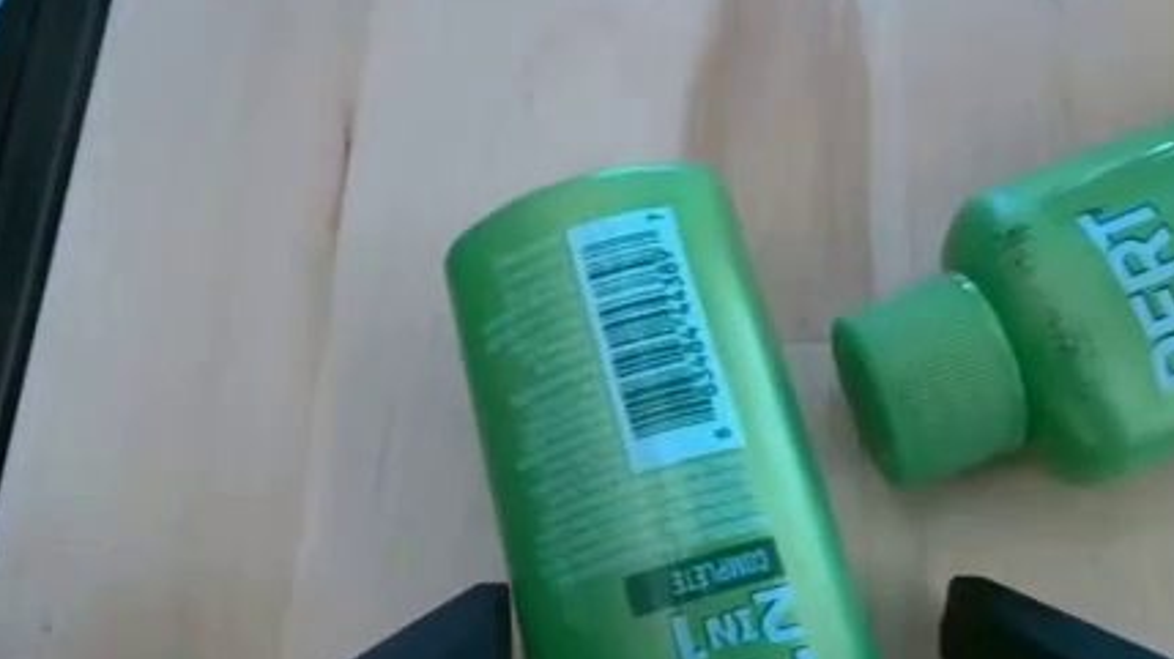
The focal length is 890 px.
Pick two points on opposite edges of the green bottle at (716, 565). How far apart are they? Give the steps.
True size ≈ 3.5 cm
Opposite edges: (521, 618), (836, 534)
Size in pixels = √((836 - 521)² + (618 - 534)²) = 326 px
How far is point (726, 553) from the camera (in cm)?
8.9
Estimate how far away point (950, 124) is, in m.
0.128
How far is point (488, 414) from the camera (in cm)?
10.0
